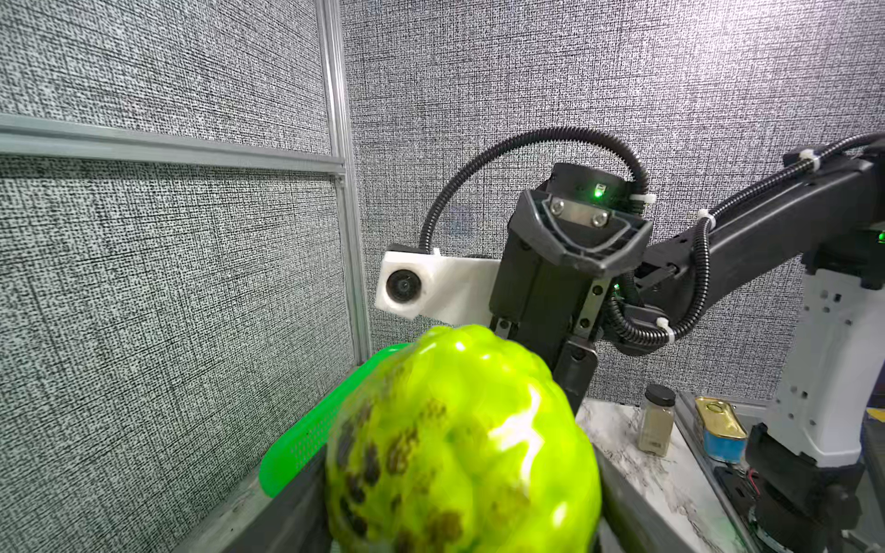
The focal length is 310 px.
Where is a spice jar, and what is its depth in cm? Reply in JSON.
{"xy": [656, 429], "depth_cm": 51.5}
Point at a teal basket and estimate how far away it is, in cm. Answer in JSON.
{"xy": [293, 450], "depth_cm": 43.4}
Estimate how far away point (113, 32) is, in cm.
32.5
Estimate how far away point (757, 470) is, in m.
0.368
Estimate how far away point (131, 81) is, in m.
0.343
